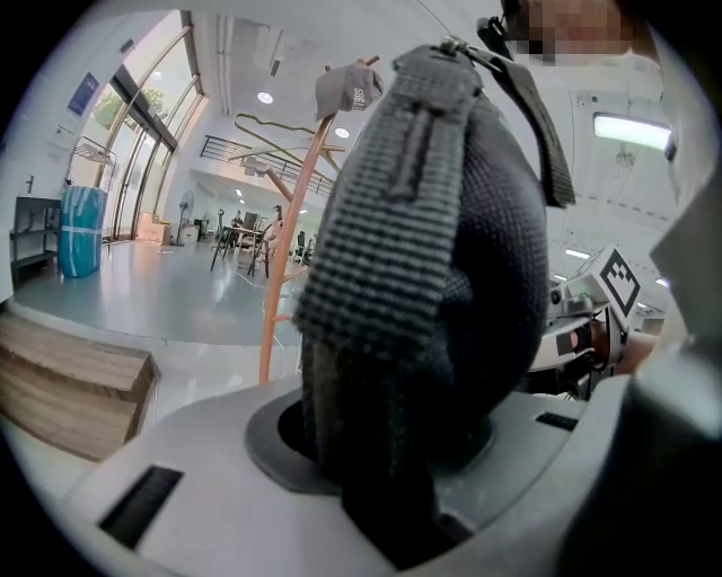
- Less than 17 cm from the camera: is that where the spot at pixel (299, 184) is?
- no
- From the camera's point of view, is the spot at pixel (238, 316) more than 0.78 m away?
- yes
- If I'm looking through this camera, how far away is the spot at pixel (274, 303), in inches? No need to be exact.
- Somewhere near 17 in.
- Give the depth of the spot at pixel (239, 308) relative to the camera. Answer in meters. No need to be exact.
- It's 1.52 m away.
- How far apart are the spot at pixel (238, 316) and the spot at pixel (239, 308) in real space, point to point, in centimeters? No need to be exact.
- I get 19 cm.
